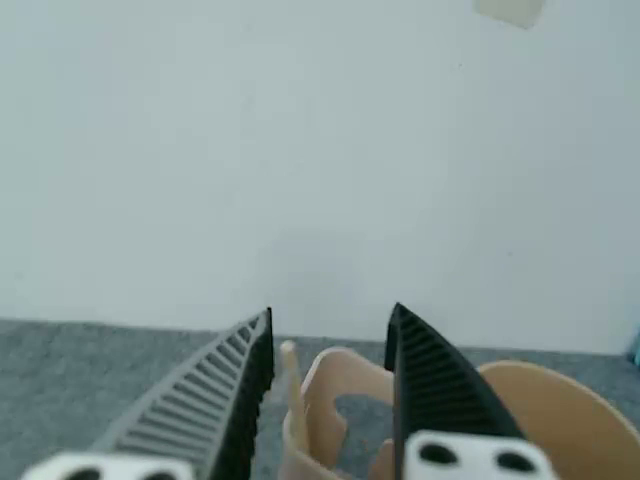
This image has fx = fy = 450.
How far off is the plain white wall located at (300,150) from whoever took this picture? (in inches) Format: JSON
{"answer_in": 15.2}

How far off is the surface at (337,130) from whoever took this picture? (in inches) Format: JSON
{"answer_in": 14.8}

How far off is the surface at (535,169) from whoever took this picture? (in inches) Format: JSON
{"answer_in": 16.1}

How far off is the surface at (569,213) from whoever took this picture? (in inches) Format: JSON
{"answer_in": 17.2}

How far off is the surface at (289,150) from whoever took this picture? (in inches) Format: JSON
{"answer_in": 15.2}

How far off is the surface at (593,172) from whoever took this picture? (in inches) Format: JSON
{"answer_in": 16.3}

